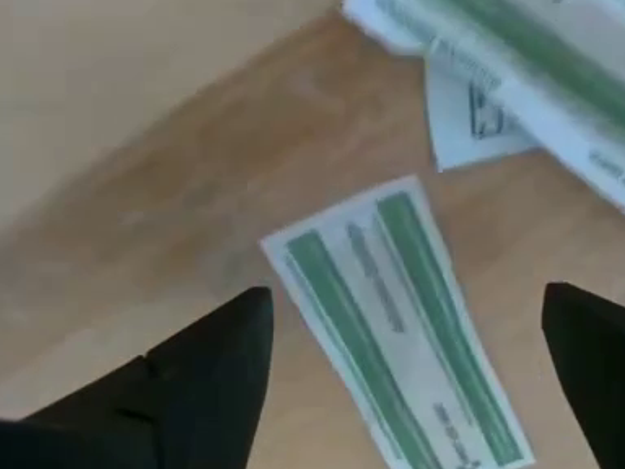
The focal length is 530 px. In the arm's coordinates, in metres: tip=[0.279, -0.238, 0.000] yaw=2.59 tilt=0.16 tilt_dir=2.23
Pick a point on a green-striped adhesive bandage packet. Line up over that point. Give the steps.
Green-striped adhesive bandage packet: pixel (360, 259)
Where the gripper would land: (404, 302)
Gap right in the image ≈ -0.009 m
Gap up in the image ≈ 0.011 m
Image right, in the arm's axes = (cos(yaw), sin(yaw)) = (cos(2.59), sin(2.59)) = (-0.852, 0.524)
Image up, in the arm's axes = (-sin(yaw), cos(yaw)) = (-0.524, -0.852)
Move = gap right · image right + gap up · image up = -0.009 · (-0.852, 0.524) + 0.011 · (-0.524, -0.852) = (0.002, -0.014) m
Goal = tip + move = (0.279, -0.238) + (0.002, -0.014) = (0.281, -0.252) m
Length of the move = √(0.002² + (-0.014)²) = 0.014 m
Lined up before the move (within 0.02 m)? 0.014 < 0.02, so yes
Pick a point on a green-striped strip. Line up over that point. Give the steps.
Green-striped strip: pixel (396, 207)
Where the gripper would land: (404, 302)
Gap right in the image ≈ -0.002 m
Gap up in the image ≈ 0.021 m
Image right, in the arm's axes = (cos(yaw), sin(yaw)) = (cos(2.59), sin(2.59)) = (-0.852, 0.524)
Image up, in the arm's axes = (-sin(yaw), cos(yaw)) = (-0.524, -0.852)
Move = gap right · image right + gap up · image up = -0.002 · (-0.852, 0.524) + 0.021 · (-0.524, -0.852) = (-0.009, -0.019) m
Goal = tip + move = (0.279, -0.238) + (-0.009, -0.019) = (0.270, -0.257) m
Length of the move = √((-0.009)² + (-0.019)²) = 0.021 m
Lined up before the move (within 0.02 m)? 0.021 ≥ 0.02, so no
